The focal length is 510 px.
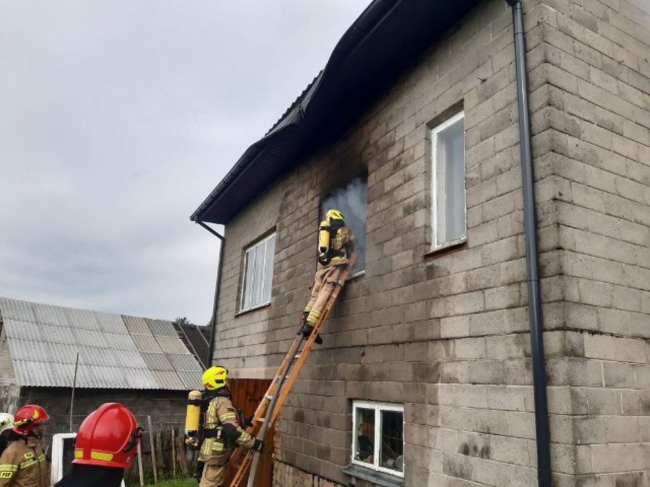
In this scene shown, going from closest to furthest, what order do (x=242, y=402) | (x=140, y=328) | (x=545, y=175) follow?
(x=545, y=175), (x=242, y=402), (x=140, y=328)

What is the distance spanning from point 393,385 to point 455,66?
9.72ft

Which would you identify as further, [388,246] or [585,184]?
[388,246]

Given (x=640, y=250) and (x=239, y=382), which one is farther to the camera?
(x=239, y=382)

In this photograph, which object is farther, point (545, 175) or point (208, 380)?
point (208, 380)

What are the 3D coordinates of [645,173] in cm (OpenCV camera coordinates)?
(248, -54, 397)

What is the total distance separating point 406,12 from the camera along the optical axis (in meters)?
4.70

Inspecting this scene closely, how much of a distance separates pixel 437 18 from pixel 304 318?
334cm

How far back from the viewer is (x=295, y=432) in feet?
20.8

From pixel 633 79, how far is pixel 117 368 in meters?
13.5

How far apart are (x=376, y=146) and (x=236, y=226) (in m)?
5.26

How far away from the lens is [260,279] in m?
8.97

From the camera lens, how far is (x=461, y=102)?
4566mm

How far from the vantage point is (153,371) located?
46.9 ft

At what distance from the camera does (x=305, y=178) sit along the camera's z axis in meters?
7.54

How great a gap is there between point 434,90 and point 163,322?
15.3 meters

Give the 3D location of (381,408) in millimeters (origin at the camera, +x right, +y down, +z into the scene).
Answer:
(537, 1576, 4910)

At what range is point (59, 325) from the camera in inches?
592

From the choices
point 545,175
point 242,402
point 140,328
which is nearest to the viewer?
point 545,175

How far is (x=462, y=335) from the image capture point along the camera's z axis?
3955mm

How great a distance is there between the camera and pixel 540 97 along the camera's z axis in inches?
144

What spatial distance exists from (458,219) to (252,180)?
16.6ft

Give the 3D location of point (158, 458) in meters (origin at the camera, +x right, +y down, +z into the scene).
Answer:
(-4.00, 5.17, 12.31)
